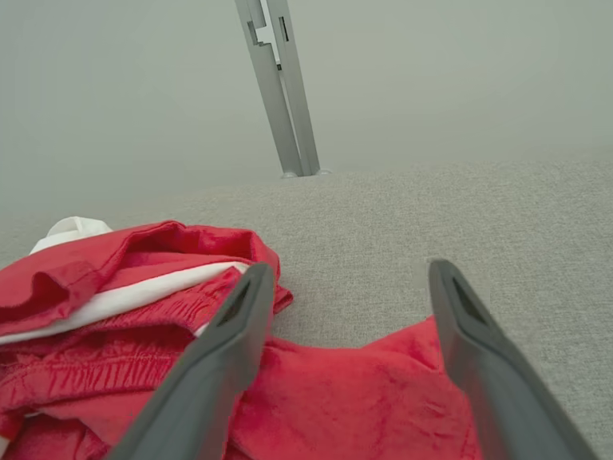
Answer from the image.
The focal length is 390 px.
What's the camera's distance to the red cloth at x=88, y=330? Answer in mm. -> 188 millimetres
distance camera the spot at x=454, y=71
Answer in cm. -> 62.2 centimetres
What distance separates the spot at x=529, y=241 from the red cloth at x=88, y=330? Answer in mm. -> 278 millimetres
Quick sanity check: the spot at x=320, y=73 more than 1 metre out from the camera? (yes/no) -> No
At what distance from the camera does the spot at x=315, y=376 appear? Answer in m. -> 0.175 metres
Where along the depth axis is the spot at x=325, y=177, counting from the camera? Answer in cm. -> 44.6 centimetres
